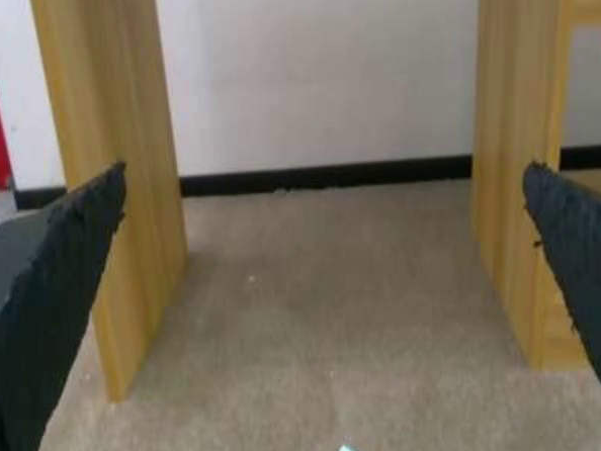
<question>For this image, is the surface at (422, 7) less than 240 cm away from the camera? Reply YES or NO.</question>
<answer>YES</answer>
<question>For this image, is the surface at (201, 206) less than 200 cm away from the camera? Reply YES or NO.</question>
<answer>YES</answer>
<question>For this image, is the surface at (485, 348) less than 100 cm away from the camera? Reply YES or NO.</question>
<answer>YES</answer>
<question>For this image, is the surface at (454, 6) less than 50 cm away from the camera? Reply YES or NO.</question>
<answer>NO</answer>
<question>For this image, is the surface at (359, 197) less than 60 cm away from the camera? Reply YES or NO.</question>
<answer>NO</answer>
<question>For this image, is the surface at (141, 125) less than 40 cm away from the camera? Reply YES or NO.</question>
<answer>NO</answer>
